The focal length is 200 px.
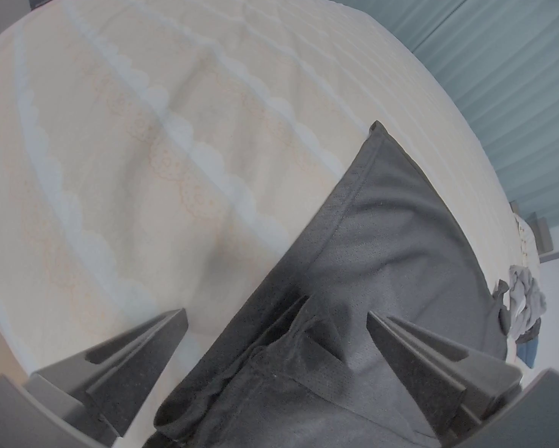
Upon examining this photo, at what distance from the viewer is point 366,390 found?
0.318 feet

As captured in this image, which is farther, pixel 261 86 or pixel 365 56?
pixel 365 56

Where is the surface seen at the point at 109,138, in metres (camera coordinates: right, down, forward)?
(-0.096, -0.048, 0.083)

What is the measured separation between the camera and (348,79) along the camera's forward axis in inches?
8.06

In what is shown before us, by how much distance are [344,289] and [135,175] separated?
0.448 ft

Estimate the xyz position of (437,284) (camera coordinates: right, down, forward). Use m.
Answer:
(0.151, 0.058, 0.154)

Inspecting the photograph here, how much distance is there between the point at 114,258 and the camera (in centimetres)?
7.4

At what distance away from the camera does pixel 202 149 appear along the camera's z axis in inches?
4.19

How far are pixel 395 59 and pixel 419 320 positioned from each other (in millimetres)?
621

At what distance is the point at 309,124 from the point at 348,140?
0.136 ft

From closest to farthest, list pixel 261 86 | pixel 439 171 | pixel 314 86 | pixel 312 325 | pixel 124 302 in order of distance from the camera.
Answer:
pixel 124 302 < pixel 312 325 < pixel 261 86 < pixel 314 86 < pixel 439 171

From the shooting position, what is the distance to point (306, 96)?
158 millimetres

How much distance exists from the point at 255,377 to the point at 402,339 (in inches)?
2.73

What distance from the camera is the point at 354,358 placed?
0.103m

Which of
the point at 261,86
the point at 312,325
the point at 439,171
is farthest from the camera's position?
the point at 439,171

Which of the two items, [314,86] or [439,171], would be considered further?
[439,171]

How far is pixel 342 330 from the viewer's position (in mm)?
107

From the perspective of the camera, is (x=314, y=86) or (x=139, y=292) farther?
(x=314, y=86)

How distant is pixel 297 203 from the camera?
0.405ft

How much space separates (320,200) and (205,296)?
0.303 ft

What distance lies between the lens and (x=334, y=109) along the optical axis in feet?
0.557

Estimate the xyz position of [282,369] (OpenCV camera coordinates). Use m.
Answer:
(0.002, 0.074, 0.087)

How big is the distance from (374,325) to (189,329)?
0.089m
